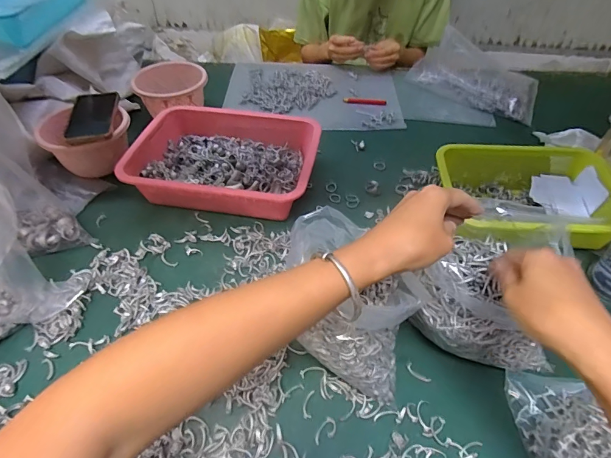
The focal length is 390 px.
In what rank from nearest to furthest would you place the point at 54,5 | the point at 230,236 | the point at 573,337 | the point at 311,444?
the point at 573,337 → the point at 311,444 → the point at 230,236 → the point at 54,5

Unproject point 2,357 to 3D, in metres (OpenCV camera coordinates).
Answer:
(-0.375, 0.159, 0.484)

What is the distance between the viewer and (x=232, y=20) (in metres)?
1.722

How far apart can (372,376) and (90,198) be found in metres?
0.540

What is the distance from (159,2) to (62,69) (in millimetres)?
1168

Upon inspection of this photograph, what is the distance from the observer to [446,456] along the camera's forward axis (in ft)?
1.307

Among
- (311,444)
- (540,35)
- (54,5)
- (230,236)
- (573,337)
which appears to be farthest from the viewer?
(540,35)

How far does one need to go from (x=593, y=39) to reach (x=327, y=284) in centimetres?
205.0

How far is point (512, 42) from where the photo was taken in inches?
67.69

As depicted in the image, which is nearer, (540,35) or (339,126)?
(339,126)

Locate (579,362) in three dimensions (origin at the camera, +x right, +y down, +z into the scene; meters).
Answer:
(0.174, 0.085, 0.248)

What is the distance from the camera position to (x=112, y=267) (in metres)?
0.562

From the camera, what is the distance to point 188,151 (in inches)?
27.16

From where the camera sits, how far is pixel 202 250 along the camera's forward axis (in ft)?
1.953

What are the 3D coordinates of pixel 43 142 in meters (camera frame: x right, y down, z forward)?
(-0.423, -0.139, 0.630)

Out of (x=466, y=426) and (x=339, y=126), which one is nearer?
(x=466, y=426)

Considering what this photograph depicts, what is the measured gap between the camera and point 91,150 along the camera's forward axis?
2.209 ft

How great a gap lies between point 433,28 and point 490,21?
0.779 metres

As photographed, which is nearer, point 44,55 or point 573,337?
point 573,337

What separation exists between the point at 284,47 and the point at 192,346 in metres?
1.366

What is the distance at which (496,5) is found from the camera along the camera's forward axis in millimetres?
1590

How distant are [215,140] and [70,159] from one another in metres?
0.246

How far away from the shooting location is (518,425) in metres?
0.418
